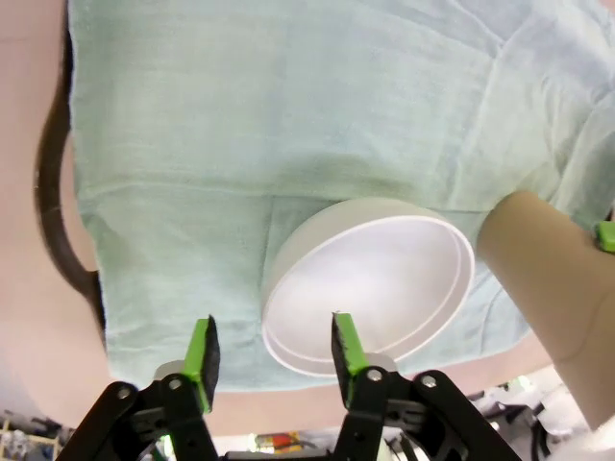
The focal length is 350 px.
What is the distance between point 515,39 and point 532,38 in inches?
0.59

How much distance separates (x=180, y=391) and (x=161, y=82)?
0.408ft

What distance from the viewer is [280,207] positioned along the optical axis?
0.18 metres

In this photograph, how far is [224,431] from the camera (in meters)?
0.33

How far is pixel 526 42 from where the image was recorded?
0.15 meters

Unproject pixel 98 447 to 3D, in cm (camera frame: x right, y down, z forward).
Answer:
(-5.3, 5.5, 6.9)

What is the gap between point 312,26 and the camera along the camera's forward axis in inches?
5.32

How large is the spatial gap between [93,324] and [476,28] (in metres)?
0.30

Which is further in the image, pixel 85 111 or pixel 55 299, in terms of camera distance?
pixel 55 299

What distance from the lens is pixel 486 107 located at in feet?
0.57

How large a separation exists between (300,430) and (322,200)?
1.000 feet

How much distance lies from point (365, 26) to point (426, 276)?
0.13 meters

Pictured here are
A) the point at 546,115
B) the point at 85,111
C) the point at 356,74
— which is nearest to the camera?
the point at 85,111

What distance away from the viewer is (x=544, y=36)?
14.8 centimetres

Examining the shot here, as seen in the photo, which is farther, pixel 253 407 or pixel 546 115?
pixel 253 407

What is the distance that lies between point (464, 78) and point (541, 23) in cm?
6.9

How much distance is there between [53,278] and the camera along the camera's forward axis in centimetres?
18.1

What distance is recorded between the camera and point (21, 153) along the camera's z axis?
0.14m

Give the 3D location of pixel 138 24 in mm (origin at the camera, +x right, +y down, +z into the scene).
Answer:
(-68, -91, 118)

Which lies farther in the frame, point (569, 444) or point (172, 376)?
point (569, 444)

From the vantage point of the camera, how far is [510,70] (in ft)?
0.53

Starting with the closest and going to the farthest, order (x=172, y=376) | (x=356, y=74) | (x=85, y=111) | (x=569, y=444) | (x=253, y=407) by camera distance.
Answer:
(x=172, y=376), (x=85, y=111), (x=356, y=74), (x=253, y=407), (x=569, y=444)

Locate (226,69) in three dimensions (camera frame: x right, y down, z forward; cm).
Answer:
(-3.2, -7.4, 13.9)
